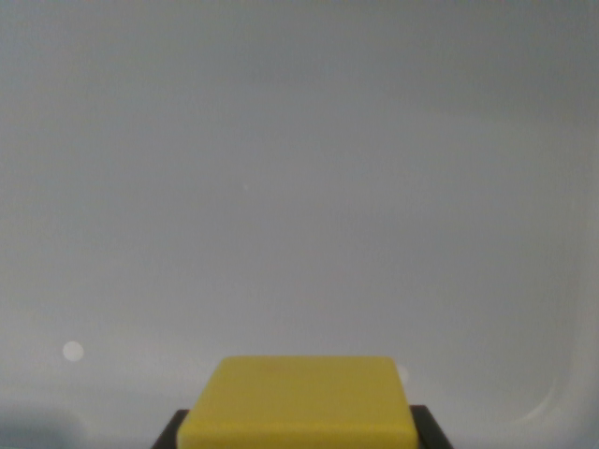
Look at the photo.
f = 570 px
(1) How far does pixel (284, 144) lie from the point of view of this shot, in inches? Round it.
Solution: 16 in
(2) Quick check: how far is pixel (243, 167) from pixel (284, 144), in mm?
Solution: 33 mm
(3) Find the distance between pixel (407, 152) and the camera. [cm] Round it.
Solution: 40 cm
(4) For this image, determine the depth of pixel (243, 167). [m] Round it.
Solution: 0.41 m
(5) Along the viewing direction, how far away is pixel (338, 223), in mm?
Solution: 407 mm
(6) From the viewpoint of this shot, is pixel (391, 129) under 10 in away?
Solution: no
